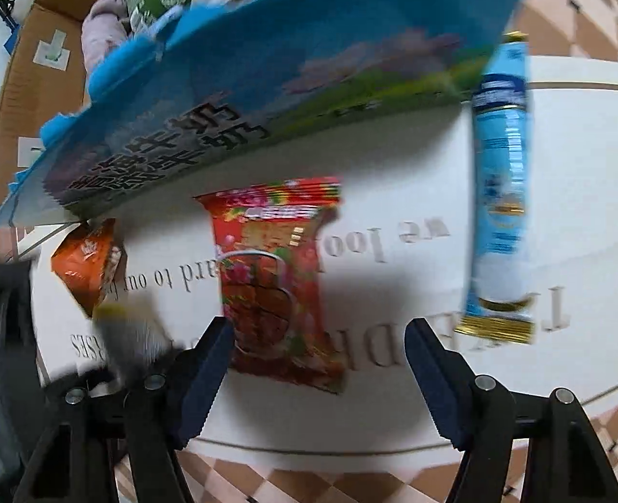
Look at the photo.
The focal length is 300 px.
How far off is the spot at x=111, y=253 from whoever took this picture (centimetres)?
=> Relative to the camera, the spot at x=111, y=253 sits at a depth of 19.3 centimetres.
